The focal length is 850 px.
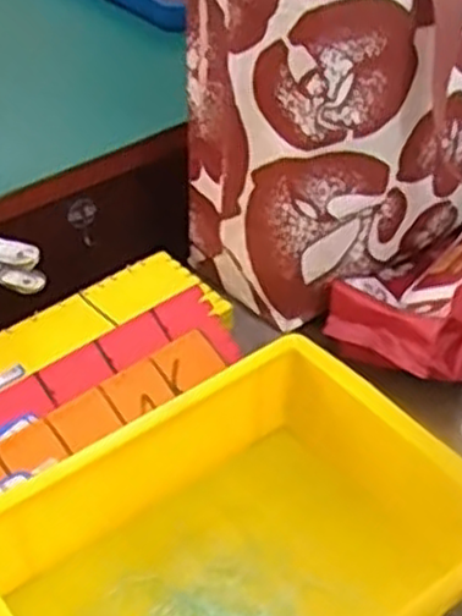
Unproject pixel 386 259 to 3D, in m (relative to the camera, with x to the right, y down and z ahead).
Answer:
(0.111, -0.033, 0.626)

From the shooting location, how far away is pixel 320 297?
615 millimetres

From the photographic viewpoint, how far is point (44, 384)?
21.04 inches

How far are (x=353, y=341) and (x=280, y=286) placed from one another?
2.61 inches

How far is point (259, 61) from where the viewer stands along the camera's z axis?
528 mm

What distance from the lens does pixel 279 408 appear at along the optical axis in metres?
0.54

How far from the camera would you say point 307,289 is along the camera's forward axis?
61.2 cm

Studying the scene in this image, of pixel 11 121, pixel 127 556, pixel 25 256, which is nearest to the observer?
pixel 127 556

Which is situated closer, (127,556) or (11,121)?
(127,556)

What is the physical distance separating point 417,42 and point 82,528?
0.34m

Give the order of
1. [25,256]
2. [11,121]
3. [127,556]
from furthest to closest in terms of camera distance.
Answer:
[11,121] → [25,256] → [127,556]

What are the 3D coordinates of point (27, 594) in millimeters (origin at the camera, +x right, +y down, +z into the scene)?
(-115, 162, 461)

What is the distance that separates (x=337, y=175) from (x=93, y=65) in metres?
0.81

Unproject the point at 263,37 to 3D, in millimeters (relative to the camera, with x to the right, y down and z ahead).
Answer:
(18, -155, 519)

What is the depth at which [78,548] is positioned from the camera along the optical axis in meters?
0.47

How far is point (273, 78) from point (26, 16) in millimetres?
810

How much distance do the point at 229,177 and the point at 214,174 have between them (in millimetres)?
26

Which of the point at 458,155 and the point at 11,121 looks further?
the point at 11,121

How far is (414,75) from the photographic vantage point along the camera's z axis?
52.6 cm

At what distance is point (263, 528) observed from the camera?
0.49 m

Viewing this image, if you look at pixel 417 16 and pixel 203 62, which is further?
pixel 203 62

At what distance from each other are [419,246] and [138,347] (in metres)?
0.23

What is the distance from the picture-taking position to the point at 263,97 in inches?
21.23
